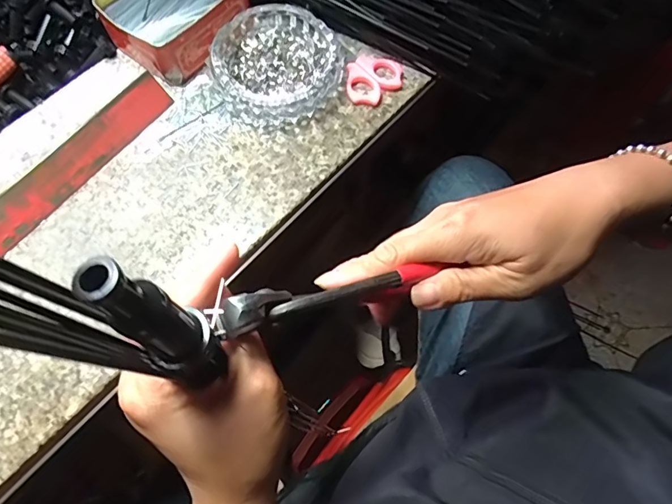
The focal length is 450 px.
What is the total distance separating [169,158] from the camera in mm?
401

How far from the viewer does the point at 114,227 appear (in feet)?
1.22

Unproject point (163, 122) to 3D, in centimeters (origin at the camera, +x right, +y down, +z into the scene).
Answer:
(-16.4, -12.3, 41.5)

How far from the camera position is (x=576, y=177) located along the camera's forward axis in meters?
0.26

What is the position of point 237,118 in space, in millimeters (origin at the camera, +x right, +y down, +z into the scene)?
(-94, -126, 418)

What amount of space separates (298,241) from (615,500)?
971 mm

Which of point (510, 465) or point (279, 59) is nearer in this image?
point (510, 465)

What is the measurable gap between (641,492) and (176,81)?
1.489 feet

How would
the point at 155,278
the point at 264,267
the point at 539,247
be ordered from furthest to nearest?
the point at 264,267
the point at 155,278
the point at 539,247

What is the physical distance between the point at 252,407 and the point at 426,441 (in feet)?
0.78

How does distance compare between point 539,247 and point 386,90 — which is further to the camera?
point 386,90

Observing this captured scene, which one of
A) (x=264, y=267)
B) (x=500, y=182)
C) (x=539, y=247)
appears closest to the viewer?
(x=539, y=247)

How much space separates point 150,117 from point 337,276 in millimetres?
279

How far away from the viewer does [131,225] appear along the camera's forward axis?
0.37 meters

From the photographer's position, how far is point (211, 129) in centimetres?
41.4

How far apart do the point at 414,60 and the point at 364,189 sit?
609mm

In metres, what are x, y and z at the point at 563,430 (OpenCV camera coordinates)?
(0.132, 0.104, 0.273)

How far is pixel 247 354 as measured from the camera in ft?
0.64

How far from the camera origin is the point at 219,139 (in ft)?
1.35

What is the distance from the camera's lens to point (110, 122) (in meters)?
0.39

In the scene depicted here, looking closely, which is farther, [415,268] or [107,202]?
[107,202]

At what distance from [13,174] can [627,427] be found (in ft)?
1.61

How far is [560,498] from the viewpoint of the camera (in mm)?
232
